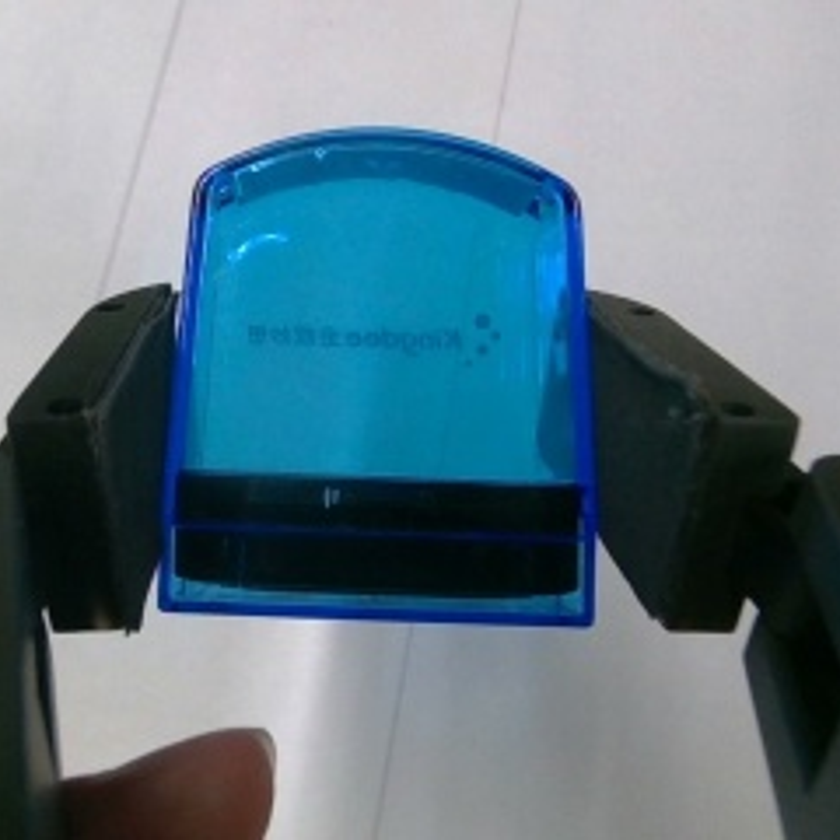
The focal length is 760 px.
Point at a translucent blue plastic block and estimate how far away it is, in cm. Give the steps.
Location: (383, 495)
Edges: (179, 368), (585, 381)
Size in the image = sqrt((585 - 179)^2 + (381 - 368)^2) = 406 px
True size ≈ 5.0 cm
Depth = focal length * true size / size in the image = 760 * 5.0 / 406 = 9.4 cm
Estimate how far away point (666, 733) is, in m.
0.164
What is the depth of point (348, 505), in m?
0.091
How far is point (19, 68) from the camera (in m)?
0.213
